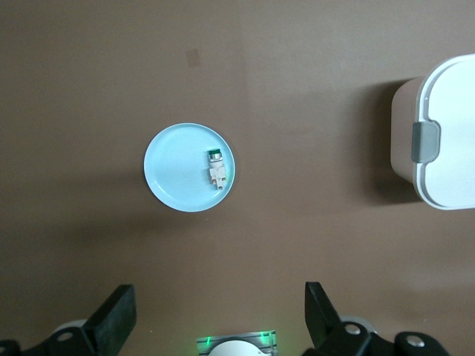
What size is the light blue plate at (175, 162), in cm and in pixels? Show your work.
Actual size: about 18.6 cm
Opposite edges: (144, 167), (234, 167)
Size in the image = 234 - 144 = 90 px
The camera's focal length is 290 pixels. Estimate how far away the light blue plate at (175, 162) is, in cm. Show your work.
Depth = focal length * actual size / size in the image = 290 * 18.6 / 90 = 59.9 cm
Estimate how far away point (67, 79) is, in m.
0.556
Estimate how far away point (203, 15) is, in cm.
53.0
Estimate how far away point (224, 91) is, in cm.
56.4
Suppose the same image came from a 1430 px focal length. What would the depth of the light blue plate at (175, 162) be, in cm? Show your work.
Depth = focal length * actual size / size in the image = 1430 * 18.6 / 90 = 295.5 cm
